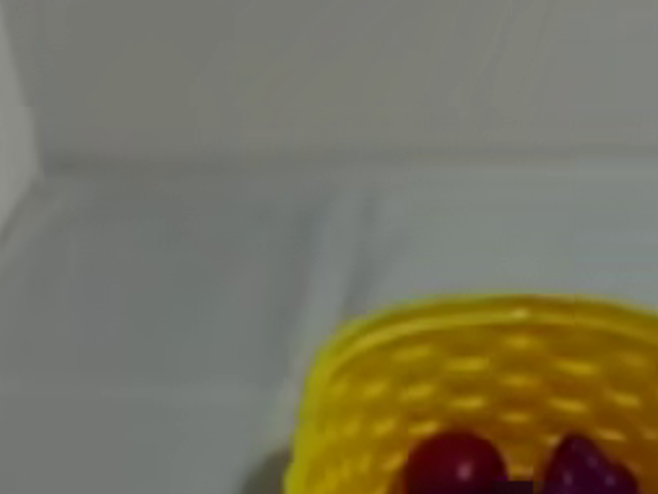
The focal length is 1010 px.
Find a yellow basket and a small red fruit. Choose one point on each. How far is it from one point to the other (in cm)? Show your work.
Yellow basket: pixel (526, 370), depth: about 47.0 cm
Small red fruit: pixel (453, 471), depth: about 46.6 cm
Gap across the image: about 5.8 cm
Depth gap = 47.0 - 46.6 = 0.4 cm
Straight-line distance = sqrt(gap across the image^2 + depth gap^2) = sqrt(5.8^2 + 0.4^2) = 5.8 cm
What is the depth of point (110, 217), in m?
0.694
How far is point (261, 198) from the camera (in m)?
0.701
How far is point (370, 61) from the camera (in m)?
0.679
